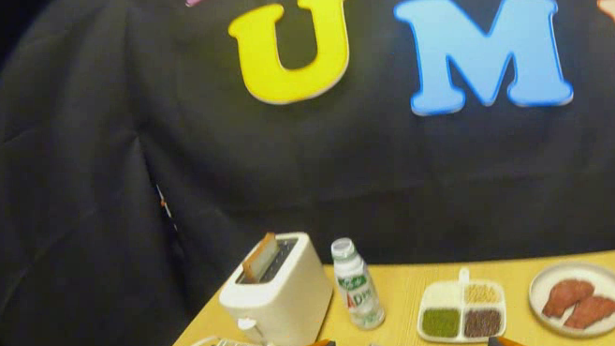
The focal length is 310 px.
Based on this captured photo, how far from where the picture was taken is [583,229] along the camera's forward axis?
18.98 inches

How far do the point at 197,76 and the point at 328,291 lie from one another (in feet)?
2.269

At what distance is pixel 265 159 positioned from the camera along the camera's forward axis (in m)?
0.760

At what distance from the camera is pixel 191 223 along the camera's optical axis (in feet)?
3.103

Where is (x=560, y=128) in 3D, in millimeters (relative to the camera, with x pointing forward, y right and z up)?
(463, 490, 130)

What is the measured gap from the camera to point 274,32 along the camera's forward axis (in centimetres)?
65.1

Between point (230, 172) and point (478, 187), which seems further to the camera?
point (230, 172)

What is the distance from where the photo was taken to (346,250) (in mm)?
451

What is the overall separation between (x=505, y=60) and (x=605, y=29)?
0.873 feet

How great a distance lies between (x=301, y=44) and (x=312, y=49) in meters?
0.030

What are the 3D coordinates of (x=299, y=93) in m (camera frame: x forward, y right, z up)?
(0.673, -0.029, 0.203)

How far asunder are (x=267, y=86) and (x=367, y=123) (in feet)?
0.851

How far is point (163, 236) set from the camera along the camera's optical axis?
945 mm

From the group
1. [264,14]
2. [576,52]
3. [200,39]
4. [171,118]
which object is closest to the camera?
[576,52]

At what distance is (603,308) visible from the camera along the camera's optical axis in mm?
274

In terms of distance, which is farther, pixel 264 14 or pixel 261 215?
pixel 261 215

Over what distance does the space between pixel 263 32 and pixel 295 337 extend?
72.0 centimetres

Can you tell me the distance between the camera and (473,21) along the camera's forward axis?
1.575ft

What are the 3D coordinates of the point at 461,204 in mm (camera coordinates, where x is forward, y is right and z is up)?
(604, 334, -75)

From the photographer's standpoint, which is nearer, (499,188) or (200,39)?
(499,188)

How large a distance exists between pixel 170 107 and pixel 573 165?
1.041m

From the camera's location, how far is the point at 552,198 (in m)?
0.506

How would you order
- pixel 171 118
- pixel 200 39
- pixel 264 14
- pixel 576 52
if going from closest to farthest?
pixel 576 52 < pixel 264 14 < pixel 200 39 < pixel 171 118
